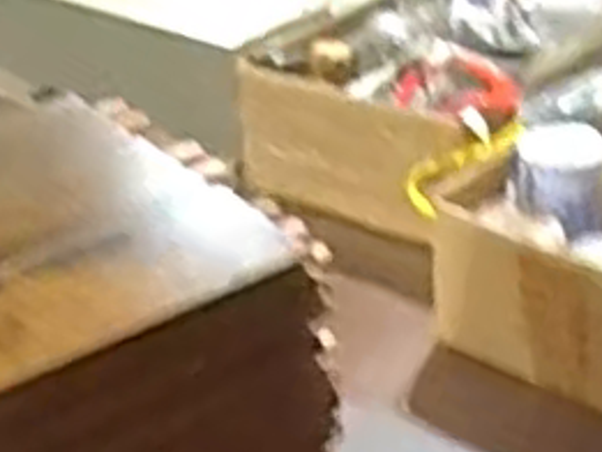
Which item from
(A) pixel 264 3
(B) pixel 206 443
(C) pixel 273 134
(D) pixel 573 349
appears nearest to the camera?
(B) pixel 206 443

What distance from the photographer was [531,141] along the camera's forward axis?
946 mm

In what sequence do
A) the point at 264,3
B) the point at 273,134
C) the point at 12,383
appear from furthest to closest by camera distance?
1. the point at 264,3
2. the point at 273,134
3. the point at 12,383

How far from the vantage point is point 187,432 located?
47.5cm

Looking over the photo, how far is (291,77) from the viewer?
3.637 feet

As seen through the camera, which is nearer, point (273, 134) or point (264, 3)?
point (273, 134)

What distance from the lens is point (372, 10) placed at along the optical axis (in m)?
1.25

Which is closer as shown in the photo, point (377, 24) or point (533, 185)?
point (533, 185)

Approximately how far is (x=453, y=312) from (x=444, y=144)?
0.14 metres

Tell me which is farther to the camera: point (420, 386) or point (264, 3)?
point (264, 3)

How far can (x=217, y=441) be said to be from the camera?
19.04 inches

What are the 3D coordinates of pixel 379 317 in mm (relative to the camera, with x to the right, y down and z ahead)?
(67, 78, 1120)

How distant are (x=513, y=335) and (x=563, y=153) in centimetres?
14.2

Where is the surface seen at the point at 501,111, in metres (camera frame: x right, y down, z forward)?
(0.153, -0.087, 0.985)

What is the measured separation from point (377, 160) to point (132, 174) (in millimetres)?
616

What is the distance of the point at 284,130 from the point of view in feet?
3.69

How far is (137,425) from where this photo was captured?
1.517 ft

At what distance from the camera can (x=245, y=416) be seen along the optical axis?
48.6 cm

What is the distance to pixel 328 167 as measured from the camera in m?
1.13

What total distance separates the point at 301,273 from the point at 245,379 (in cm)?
4.3

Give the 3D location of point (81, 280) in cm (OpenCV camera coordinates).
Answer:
(-7.7, 1.9, 47.2)

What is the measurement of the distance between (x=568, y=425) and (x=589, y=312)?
0.09m

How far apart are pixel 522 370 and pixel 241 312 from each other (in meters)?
0.46
